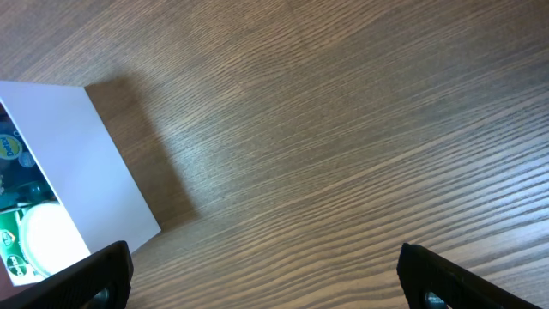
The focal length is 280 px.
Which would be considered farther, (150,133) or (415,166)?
(150,133)

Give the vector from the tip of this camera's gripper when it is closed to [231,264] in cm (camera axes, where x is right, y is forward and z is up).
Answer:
(-4.6, 22.3, -9.2)

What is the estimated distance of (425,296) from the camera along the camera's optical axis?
3.23 inches

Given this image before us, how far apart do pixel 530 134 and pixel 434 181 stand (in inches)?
3.38

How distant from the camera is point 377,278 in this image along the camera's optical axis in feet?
0.94

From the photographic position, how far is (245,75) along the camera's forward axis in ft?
0.92

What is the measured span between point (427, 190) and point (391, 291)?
0.11 m

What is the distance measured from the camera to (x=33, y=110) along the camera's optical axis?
249 mm

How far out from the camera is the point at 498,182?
250 millimetres

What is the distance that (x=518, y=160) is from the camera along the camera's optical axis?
0.801 feet

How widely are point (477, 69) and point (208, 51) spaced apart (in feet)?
0.81

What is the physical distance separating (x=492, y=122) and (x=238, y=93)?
23.5cm

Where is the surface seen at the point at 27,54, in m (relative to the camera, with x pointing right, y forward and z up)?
(-0.287, 0.324, 0.117)

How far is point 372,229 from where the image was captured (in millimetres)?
280

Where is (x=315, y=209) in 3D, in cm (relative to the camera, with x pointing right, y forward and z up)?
(4.5, 28.8, -5.8)

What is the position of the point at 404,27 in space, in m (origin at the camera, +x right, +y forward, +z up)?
(0.117, 0.244, 0.111)

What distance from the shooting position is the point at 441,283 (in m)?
0.07

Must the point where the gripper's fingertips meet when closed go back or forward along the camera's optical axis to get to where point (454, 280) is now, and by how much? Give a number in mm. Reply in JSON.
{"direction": "back", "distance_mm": 26}

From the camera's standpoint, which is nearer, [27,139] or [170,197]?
[27,139]

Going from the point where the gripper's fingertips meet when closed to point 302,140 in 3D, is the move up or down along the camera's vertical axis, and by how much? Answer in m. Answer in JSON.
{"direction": "up", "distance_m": 0.048}

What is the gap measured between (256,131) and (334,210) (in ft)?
0.37

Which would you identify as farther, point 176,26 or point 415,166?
point 176,26

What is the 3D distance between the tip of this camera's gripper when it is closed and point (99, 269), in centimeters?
5.1

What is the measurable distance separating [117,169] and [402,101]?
0.30 m

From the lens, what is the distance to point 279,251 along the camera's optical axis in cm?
30.3
